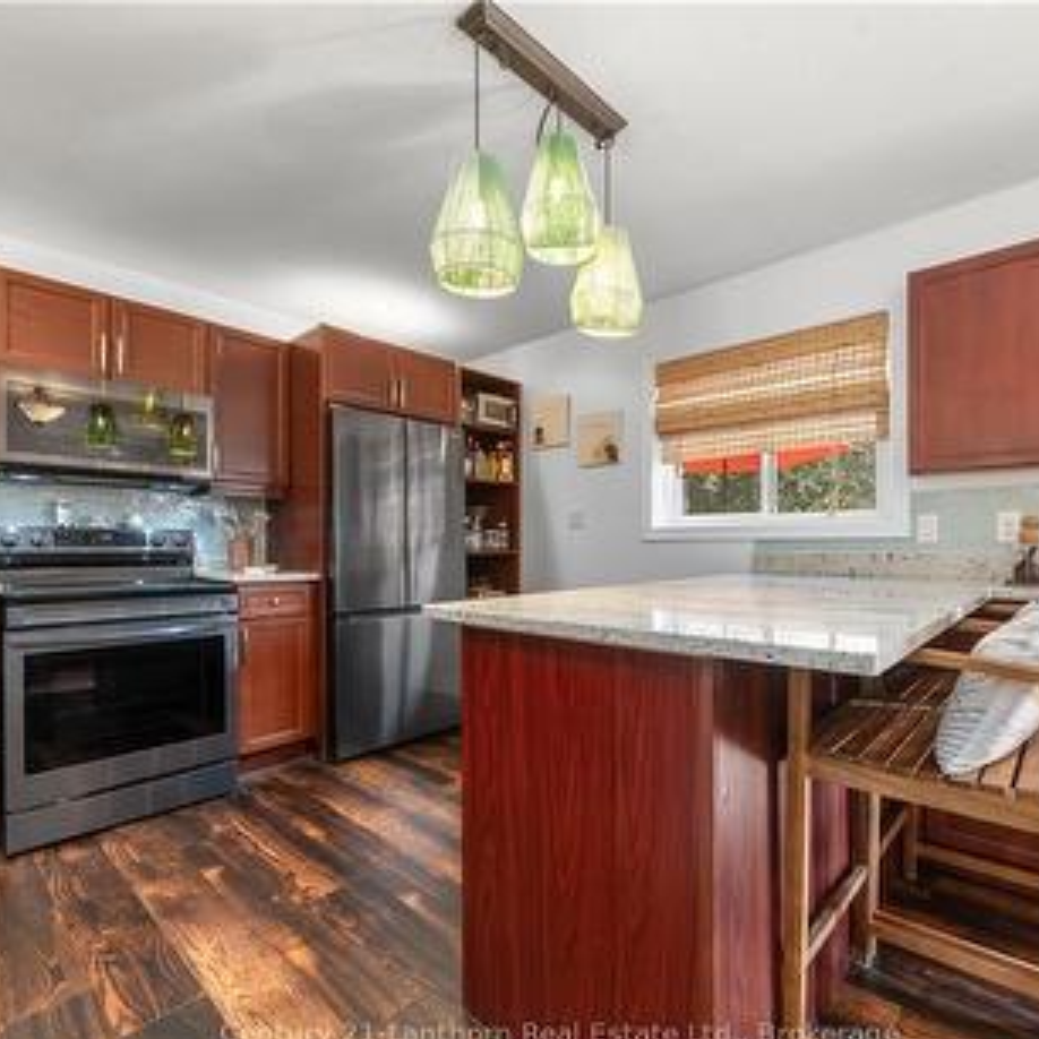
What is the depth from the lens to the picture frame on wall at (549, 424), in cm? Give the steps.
Edges: (549, 392), (549, 449)
Physical size across the line of sight: about 35.2 cm
Size in pixels = 449 - 392 = 57 px
Focal length: about 670 px
Depth = focal length * physical size / size in pixels = 670 * 35.2 / 57 = 413.8 cm
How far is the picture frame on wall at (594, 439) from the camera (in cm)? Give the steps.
Edges: (597, 411), (597, 467)
Physical size across the line of sight: about 32.7 cm
Size in pixels = 467 - 411 = 56 px
Depth = focal length * physical size / size in pixels = 670 * 32.7 / 56 = 391.2 cm
